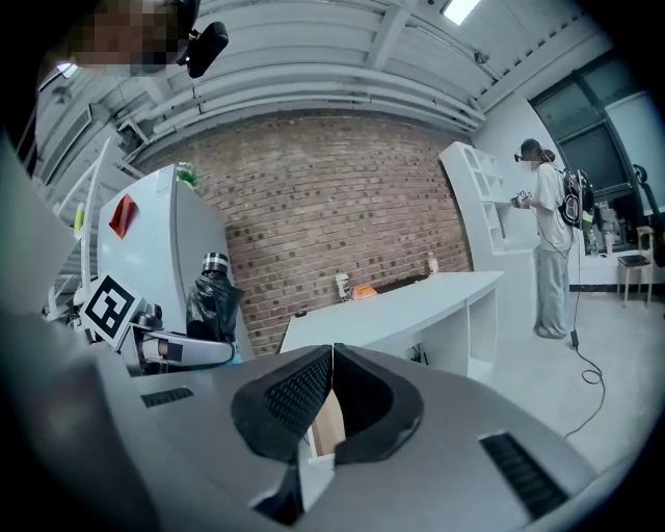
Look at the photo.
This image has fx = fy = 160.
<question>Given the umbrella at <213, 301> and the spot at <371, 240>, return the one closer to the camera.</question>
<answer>umbrella at <213, 301></answer>
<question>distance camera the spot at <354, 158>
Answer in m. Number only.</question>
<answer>1.174</answer>
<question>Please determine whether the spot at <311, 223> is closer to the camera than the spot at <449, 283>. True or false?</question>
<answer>false</answer>
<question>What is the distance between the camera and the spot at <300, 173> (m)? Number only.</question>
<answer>1.082</answer>
